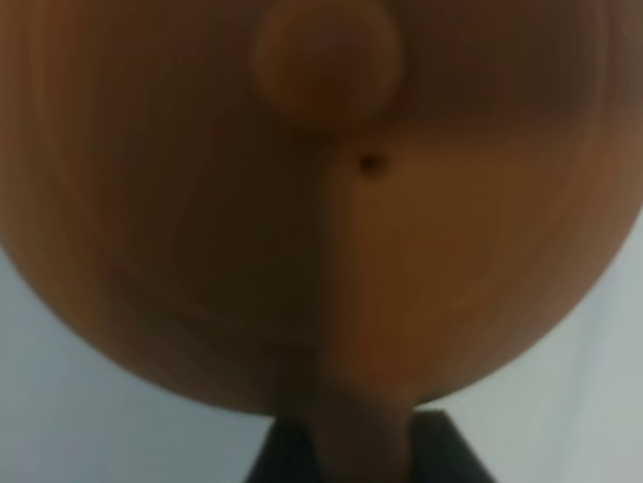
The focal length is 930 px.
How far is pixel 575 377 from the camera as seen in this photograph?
1.042ft

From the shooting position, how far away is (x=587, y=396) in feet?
1.07

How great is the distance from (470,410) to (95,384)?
124 millimetres

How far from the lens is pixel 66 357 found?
0.20 m

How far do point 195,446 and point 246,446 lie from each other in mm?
15

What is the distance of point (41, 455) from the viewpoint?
20.3cm

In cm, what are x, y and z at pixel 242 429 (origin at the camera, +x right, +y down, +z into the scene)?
(-2.0, 4.8, 23.9)

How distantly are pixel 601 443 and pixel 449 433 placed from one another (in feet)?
0.80

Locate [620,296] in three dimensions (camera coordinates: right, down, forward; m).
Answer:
(0.102, 0.019, 0.322)

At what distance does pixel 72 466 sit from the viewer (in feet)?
0.69

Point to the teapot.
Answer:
(316, 105)

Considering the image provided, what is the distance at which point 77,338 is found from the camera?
201 mm

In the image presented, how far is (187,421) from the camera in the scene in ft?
0.75

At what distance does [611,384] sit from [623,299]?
0.101 ft

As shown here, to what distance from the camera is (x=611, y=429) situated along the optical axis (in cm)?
33.7
